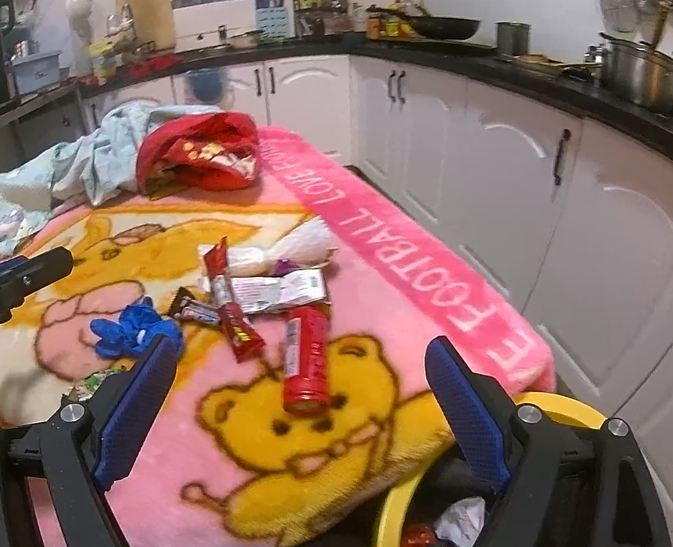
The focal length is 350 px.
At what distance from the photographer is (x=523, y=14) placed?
0.980m

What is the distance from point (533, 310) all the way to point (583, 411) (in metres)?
0.619

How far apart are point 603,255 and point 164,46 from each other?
84.49 inches

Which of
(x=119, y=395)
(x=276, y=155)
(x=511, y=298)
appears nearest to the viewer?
(x=119, y=395)

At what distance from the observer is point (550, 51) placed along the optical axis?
952 mm

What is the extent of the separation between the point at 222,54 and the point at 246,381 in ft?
4.888

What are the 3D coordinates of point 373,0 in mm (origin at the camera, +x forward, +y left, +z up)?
(1684, -278, 1665)

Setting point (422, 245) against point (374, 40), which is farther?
point (374, 40)

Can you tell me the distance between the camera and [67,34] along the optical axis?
1036 mm

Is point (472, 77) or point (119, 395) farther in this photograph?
point (472, 77)

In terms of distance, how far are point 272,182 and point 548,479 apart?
553mm

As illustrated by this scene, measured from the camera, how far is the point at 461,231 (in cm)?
107.8

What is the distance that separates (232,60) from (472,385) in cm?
158.6

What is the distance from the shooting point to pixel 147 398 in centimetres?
9.0

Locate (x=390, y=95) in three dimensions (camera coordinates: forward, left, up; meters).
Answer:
(1.213, -0.218, 0.672)

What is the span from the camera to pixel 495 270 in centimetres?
95.7

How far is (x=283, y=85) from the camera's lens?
1.411m

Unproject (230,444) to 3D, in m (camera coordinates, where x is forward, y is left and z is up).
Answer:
(0.222, 0.073, -0.124)

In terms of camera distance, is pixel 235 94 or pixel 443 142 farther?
pixel 235 94

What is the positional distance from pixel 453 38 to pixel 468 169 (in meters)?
0.635

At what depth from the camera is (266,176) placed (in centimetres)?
57.7

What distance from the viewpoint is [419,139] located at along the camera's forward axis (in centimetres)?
115.7

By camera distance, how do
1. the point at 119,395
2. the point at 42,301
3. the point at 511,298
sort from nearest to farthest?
the point at 119,395 → the point at 42,301 → the point at 511,298
